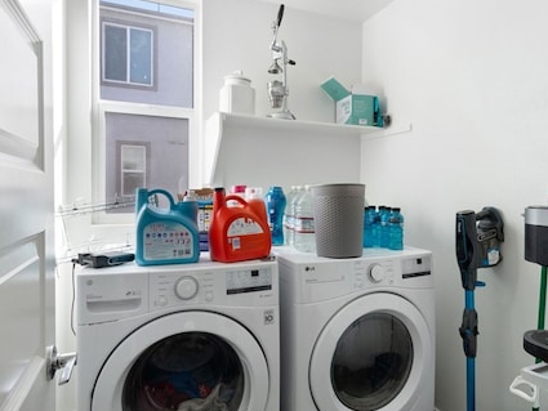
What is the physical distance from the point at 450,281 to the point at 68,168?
216 centimetres

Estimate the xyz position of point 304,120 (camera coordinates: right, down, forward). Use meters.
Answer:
(0.22, -0.59, 2.41)

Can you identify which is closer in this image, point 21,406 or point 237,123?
point 21,406

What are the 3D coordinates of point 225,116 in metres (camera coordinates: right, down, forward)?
(-0.27, -0.50, 1.99)

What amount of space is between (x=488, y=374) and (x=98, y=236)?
83.5 inches

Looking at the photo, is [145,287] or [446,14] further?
[446,14]

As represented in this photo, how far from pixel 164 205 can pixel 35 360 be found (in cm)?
73

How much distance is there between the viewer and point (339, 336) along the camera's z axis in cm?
139

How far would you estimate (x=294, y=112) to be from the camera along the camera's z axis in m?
2.39

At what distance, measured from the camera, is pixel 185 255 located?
1.33m

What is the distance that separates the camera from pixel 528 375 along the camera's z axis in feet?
2.31

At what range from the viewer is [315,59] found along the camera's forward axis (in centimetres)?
243

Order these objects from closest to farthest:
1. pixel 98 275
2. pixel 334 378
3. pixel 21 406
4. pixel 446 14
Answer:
pixel 21 406, pixel 98 275, pixel 334 378, pixel 446 14

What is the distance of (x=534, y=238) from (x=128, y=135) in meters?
2.08

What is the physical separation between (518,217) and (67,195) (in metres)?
2.22

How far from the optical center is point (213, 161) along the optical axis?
2.06 meters

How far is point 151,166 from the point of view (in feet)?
7.19

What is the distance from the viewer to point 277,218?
6.09 feet

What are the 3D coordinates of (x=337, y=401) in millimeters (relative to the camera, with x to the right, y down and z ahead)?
(258, 793, 1400)

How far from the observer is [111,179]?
6.93 feet

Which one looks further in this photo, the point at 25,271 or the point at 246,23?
the point at 246,23

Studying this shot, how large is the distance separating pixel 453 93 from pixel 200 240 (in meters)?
1.51

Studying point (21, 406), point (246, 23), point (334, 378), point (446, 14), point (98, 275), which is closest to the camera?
point (21, 406)
